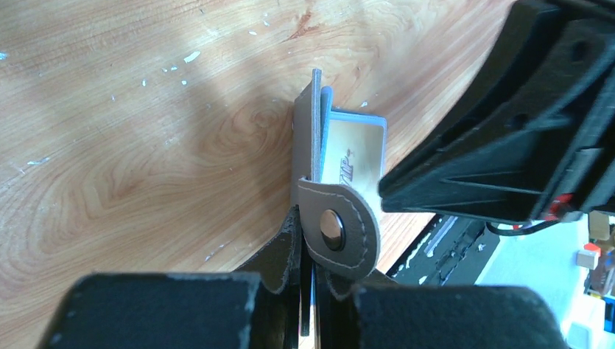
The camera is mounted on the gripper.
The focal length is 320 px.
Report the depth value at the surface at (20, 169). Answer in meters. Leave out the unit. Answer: 0.124
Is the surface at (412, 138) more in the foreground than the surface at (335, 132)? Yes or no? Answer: No.
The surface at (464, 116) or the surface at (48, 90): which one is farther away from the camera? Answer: surface at (464, 116)
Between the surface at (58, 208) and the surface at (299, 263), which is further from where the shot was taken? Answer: surface at (58, 208)
